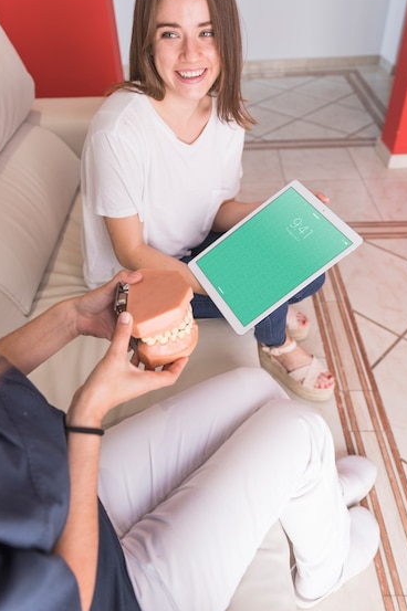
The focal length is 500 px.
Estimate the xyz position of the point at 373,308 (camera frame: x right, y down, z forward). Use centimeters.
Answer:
(62, 1, 180)

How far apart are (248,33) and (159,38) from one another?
120 inches

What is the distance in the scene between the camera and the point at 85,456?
23.3 inches

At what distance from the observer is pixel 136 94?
114 cm

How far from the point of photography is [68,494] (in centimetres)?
52

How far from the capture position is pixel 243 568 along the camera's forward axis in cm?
75

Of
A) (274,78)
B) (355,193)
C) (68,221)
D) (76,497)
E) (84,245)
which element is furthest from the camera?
(274,78)

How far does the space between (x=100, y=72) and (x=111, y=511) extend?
2050mm

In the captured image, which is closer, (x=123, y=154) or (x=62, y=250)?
(x=123, y=154)

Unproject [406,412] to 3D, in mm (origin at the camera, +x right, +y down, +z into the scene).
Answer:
(596, 314, 1456)

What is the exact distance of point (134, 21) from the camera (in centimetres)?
112

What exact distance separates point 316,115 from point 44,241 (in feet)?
8.00

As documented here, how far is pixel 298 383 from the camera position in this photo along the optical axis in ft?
4.90

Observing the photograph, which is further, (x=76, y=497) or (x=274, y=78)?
(x=274, y=78)

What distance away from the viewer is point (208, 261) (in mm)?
1097

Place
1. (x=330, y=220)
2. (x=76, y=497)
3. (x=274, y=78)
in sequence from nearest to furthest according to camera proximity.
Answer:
(x=76, y=497)
(x=330, y=220)
(x=274, y=78)

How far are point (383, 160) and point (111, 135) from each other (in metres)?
2.02

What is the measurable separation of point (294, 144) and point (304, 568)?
2.42 metres

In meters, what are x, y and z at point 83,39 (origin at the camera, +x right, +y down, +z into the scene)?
(-0.53, -1.17, 2.16)

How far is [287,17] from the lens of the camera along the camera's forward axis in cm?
364

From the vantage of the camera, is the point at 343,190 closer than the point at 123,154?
No

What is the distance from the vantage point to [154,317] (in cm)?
74

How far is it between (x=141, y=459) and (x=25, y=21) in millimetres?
2043
